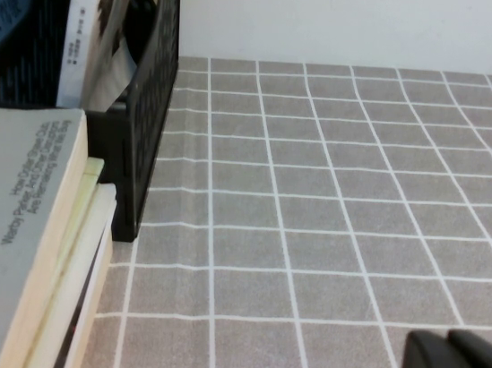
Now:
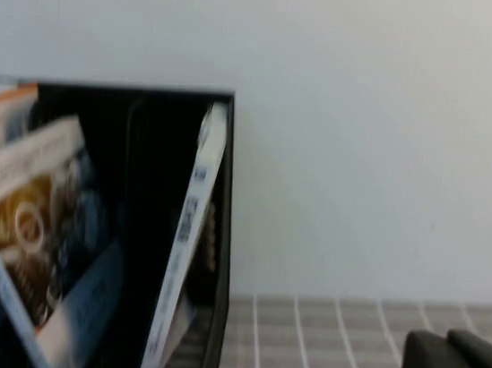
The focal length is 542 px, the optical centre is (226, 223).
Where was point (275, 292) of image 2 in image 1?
[234, 56]
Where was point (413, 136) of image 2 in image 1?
out of view
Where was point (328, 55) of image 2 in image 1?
out of view
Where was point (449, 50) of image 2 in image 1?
out of view
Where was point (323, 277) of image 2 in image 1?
[290, 37]
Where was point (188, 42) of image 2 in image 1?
out of view
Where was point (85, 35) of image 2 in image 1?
out of view
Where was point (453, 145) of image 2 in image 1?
out of view
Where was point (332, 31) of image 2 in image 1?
out of view
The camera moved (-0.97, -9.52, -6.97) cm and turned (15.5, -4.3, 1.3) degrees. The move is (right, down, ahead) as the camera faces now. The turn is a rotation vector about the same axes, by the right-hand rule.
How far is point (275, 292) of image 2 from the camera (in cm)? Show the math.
Same point in image 1: (234, 56)
Lens distortion: small
Without the rotation = (234, 56) rotated by (-15.5, 4.3, -1.3) degrees = (272, 207)
Shift in y = 207 - 292 = -85 px
Pixels from centre = 207 - 223 = -16 px
Depth = (focal length * move down - pixels from centre * move ahead) / shift = (542 * (-9.52) - (-16) * (-6.97)) / (-85) = (-5159.84 - 111.52) / (-85) = -5271.36 / (-85) = 62.0 cm
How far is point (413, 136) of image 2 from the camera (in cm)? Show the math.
Same point in image 1: out of view, so can't triangulate
Depth ≈ 55.5 cm
